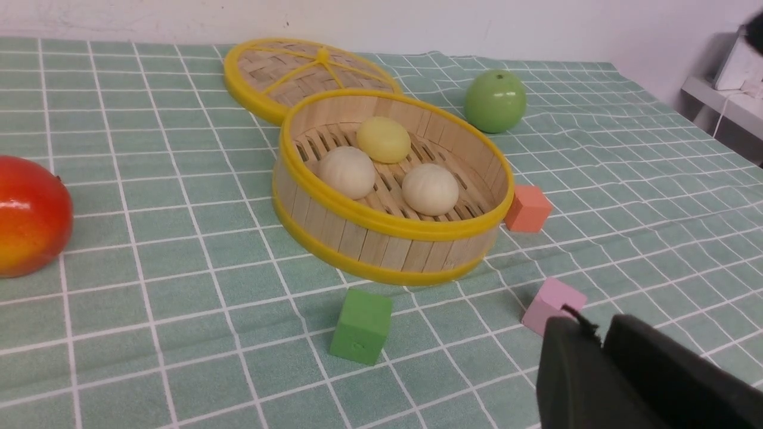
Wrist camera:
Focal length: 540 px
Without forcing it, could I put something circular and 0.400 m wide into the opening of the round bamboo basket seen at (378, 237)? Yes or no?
no
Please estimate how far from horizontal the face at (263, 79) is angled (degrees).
~12 degrees
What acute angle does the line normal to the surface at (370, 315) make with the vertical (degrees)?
~2 degrees
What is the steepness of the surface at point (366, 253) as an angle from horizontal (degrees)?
~90 degrees
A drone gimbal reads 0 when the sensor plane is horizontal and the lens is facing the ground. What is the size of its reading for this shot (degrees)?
~53 degrees
